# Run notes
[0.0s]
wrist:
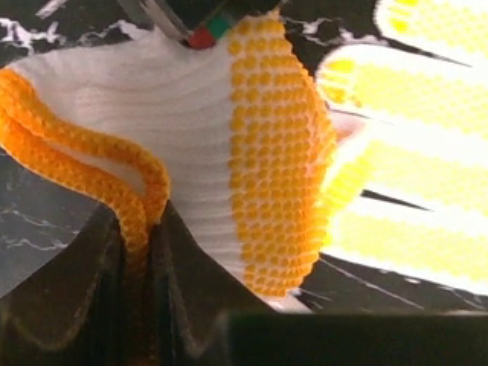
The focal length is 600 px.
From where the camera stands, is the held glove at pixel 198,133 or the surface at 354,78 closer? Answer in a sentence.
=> Between the held glove at pixel 198,133 and the surface at 354,78, the lens is nearest to the held glove at pixel 198,133.
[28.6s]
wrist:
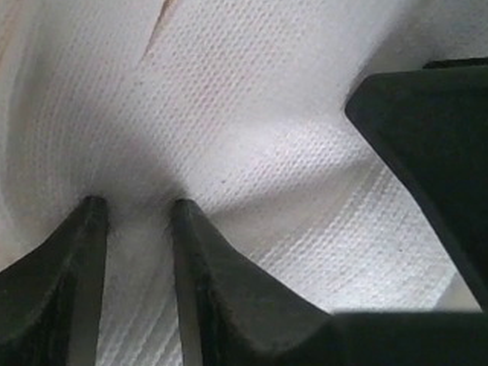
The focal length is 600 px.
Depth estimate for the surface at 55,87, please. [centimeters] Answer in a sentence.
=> From the lens, the surface at 55,87 is about 12.2 cm away.
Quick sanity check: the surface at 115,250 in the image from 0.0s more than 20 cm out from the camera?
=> No
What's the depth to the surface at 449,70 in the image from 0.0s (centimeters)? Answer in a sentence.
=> The distance between the lens and the surface at 449,70 in the image from 0.0s is 24.5 cm.
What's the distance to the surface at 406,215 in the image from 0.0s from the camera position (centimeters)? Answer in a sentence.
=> Relative to the camera, the surface at 406,215 in the image from 0.0s sits at a depth of 26.6 cm.
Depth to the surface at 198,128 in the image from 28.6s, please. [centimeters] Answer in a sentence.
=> In camera coordinates, the surface at 198,128 in the image from 28.6s has a depth of 13.7 cm.
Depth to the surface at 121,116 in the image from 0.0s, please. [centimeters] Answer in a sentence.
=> The surface at 121,116 in the image from 0.0s appears at a camera distance of 15.6 cm.
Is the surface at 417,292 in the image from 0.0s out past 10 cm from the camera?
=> Yes
